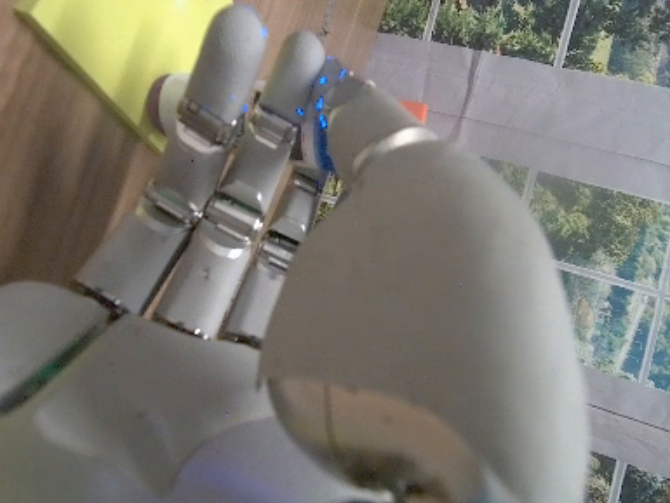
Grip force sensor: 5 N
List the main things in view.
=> Robot hand, wood surface, something yellow, window panes showing trees
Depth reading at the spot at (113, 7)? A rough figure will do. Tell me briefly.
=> Estimated at 5in.
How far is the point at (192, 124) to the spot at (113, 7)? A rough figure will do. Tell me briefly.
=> Approximately 2in.
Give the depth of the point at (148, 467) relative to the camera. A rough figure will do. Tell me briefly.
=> Maybe 2in.
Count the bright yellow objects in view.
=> There is one bright yellow object.
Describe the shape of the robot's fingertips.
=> Rounded, like domes
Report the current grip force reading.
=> The grip force reading is 5 N.
